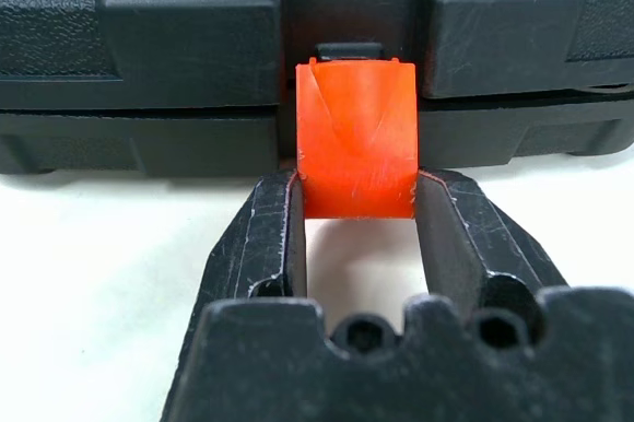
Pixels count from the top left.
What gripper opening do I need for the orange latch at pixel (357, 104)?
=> My estimate is 3 centimetres.
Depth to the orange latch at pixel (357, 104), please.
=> Its depth is about 10 centimetres.
